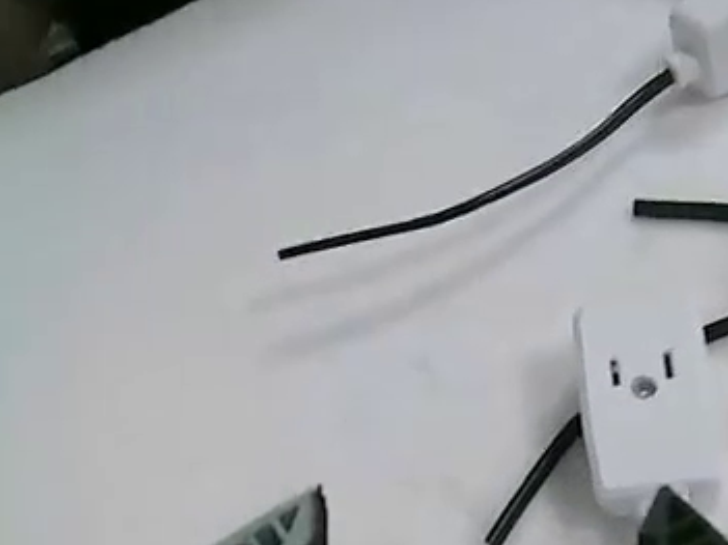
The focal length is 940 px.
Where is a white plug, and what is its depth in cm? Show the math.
Pixel: (650, 396)
Endpoints: (581, 412), (713, 401)
Apparent size = √((713 − 581)² + (412 − 401)²) = 132 px
True size ≈ 2.6 cm
Distance = focal length × true size ÷ apparent size = 940 × 2.6 ÷ 132 = 18.5 cm
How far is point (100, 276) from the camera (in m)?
0.29
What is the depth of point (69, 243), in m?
0.30
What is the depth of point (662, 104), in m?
0.25
